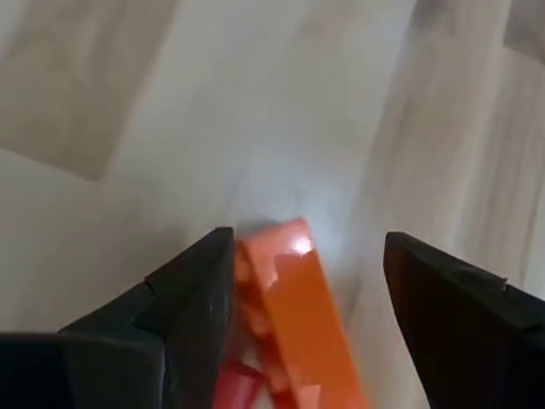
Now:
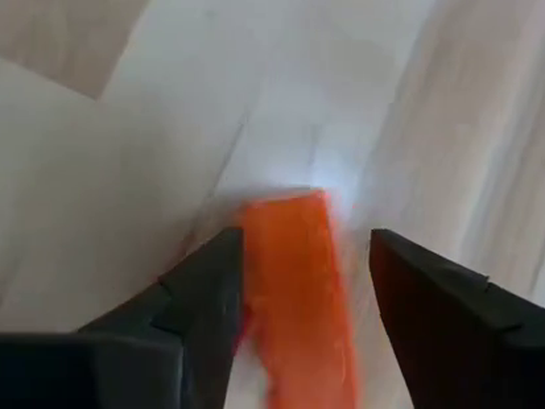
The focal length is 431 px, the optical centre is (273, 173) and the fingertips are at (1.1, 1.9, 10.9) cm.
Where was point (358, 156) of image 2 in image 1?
[340, 211]
